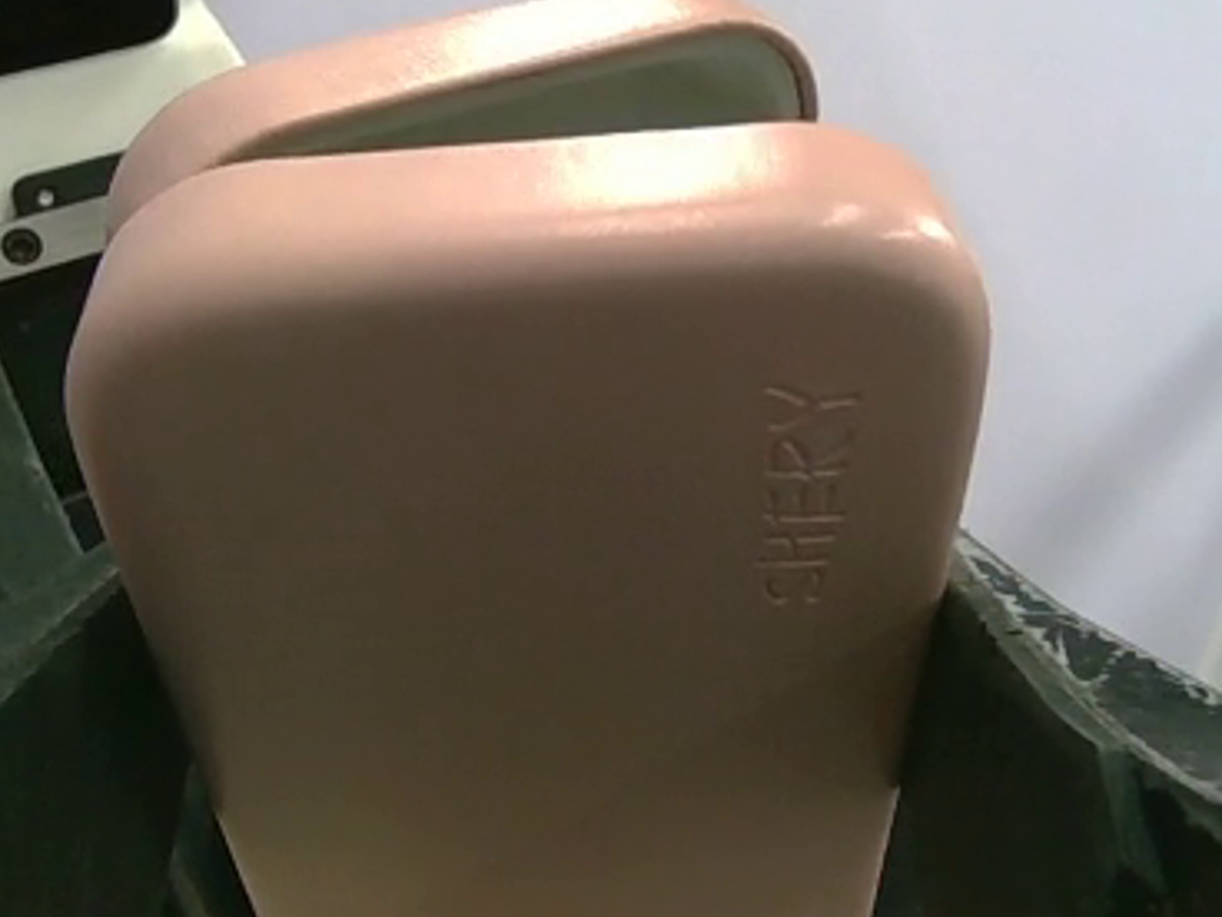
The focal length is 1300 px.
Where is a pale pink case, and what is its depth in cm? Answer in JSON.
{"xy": [526, 470], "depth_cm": 9.3}
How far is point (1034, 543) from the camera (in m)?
0.830
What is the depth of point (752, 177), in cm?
8.9
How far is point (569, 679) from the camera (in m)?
0.107
